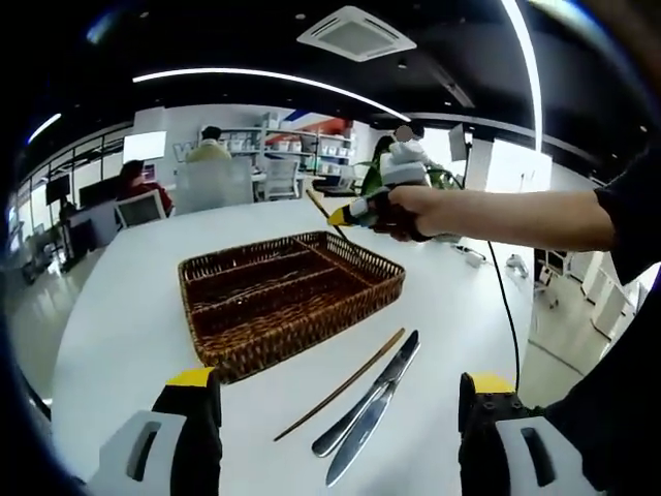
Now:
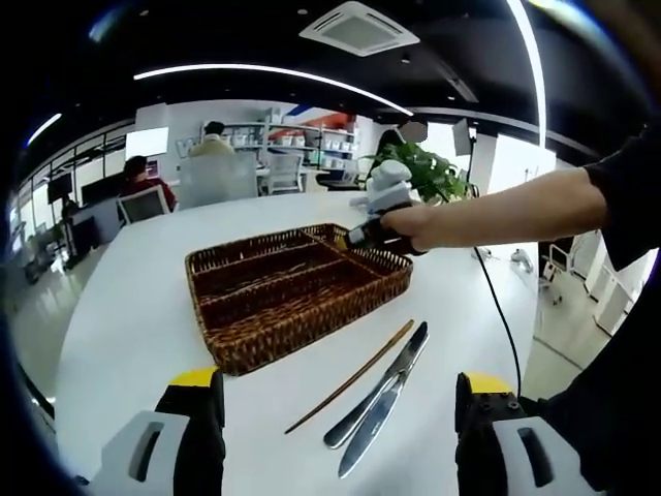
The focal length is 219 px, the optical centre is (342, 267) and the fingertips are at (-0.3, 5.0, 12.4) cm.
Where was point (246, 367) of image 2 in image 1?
[236, 375]
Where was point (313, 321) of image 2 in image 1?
[302, 331]
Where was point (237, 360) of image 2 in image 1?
[227, 368]
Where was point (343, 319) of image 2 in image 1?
[333, 328]
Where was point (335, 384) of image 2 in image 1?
[323, 394]
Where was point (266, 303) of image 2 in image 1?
[258, 311]
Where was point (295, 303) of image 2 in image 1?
[287, 311]
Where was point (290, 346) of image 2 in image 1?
[280, 355]
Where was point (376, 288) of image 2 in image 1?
[366, 297]
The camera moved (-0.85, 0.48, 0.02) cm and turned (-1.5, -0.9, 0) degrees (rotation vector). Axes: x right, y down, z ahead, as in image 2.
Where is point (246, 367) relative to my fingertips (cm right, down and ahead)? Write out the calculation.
In image 1: (236, 375)
Lens distortion: too large to triangulate
Estimated depth ≈ 19.7 cm
Right of the camera ≈ -10.1 cm
Down from the camera ≈ 10.5 cm
Offset = (right, down, depth) − fingertips = (-10.1, 10.5, 19.7) − (-0.3, 5.0, 12.4) = (-9.8, 5.5, 7.3) cm
Between the fingers? no
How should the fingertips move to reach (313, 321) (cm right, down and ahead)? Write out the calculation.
In image 1: (302, 331)
Lens distortion: small
Corrected for the turn = (302, 331) rotated by (1.5, 0.9, 0) degrees = (306, 325)
Disparity in x = 306 − 313 = -7 px, too small to triangulate
Estimated depth ≈ 24.2 cm
Right of the camera ≈ -3.3 cm
Down from the camera ≈ 6.2 cm
Offset = (right, down, depth) − fingertips = (-3.3, 6.2, 24.2) − (-0.3, 5.0, 12.4) = (-3.0, 1.2, 11.8) cm
Between the fingers? no
